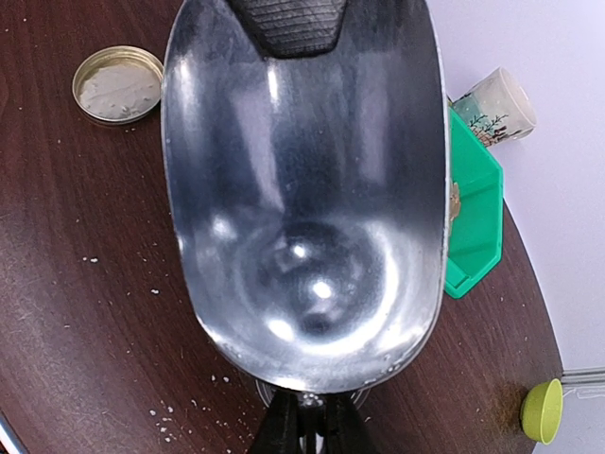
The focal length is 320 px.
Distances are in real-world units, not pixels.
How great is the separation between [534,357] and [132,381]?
607 millimetres

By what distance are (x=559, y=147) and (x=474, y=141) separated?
23.4 cm

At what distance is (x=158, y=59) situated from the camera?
25.8 cm

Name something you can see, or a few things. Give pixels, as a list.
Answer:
- metal scoop (302, 208)

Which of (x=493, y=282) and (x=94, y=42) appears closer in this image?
(x=94, y=42)

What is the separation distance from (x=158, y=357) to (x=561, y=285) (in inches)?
26.63

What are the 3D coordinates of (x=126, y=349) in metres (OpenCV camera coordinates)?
(-0.125, 0.086, 0.186)

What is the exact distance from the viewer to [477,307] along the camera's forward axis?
383 mm

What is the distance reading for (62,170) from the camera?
19.3 centimetres

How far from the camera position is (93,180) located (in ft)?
0.672

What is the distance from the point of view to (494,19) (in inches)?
15.76

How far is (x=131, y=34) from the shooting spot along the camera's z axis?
250mm

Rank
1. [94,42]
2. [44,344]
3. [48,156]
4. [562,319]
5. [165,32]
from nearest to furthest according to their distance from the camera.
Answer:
[44,344]
[48,156]
[94,42]
[165,32]
[562,319]

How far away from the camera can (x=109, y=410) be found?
0.543 feet

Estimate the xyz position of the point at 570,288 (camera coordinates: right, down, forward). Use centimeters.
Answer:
(52.0, 12.6, 47.6)

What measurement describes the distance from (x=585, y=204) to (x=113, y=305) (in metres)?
0.660

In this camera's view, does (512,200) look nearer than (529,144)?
No

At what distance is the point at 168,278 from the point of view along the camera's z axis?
21.6cm
